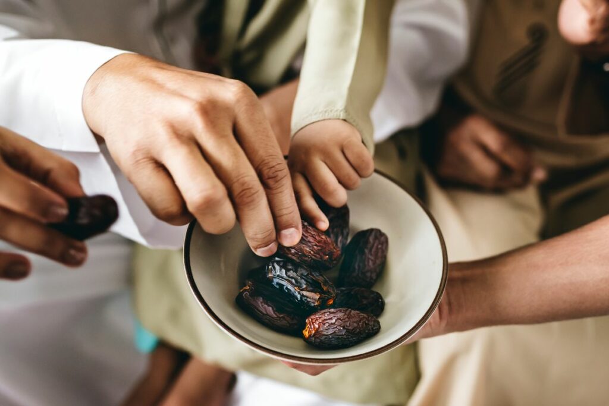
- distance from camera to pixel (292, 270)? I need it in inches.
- About 15.0in.
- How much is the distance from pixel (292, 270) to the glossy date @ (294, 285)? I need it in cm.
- About 0.8cm apart.
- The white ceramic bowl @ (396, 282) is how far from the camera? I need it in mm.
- About 403mm.
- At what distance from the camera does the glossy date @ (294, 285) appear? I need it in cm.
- 37.9cm.
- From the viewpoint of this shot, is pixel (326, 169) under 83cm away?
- Yes
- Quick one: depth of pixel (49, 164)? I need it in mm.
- I'd say 402mm.
